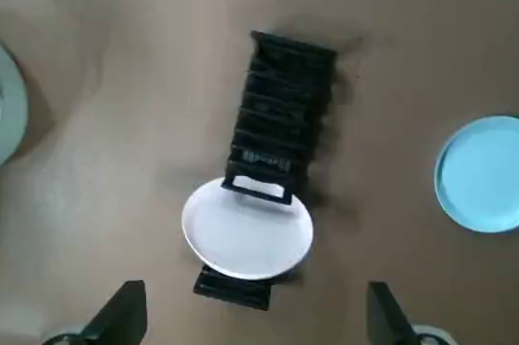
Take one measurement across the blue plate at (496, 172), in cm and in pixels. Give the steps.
True size ≈ 18.8 cm
Edge pixels: (496, 116), (496, 232)
Size in the image = 232 − 116 = 116 px
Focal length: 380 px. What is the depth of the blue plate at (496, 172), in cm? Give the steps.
Depth = focal length × true size ÷ size in the image = 380 × 18.8 ÷ 116 = 61.6 cm
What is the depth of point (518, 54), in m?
0.567
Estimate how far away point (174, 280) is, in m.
0.659
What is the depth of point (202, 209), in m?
0.546
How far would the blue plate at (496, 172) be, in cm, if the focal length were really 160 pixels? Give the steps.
Depth = focal length × true size ÷ size in the image = 160 × 18.8 ÷ 116 = 25.9 cm
